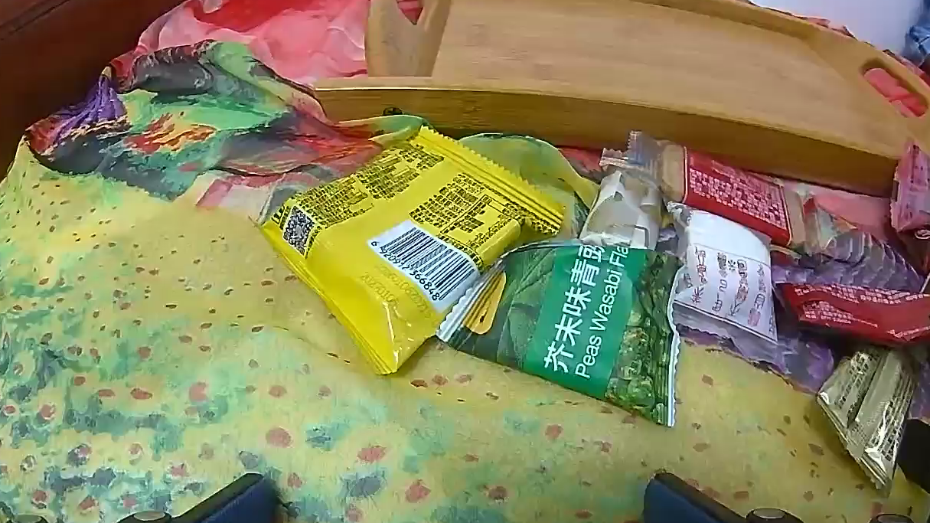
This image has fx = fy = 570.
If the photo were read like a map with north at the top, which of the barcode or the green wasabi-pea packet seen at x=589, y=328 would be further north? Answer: the barcode
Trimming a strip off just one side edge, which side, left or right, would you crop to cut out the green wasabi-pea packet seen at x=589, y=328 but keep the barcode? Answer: right
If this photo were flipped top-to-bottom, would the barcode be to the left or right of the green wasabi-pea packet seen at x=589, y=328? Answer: left
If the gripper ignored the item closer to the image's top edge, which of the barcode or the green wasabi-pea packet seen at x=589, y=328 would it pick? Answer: the green wasabi-pea packet
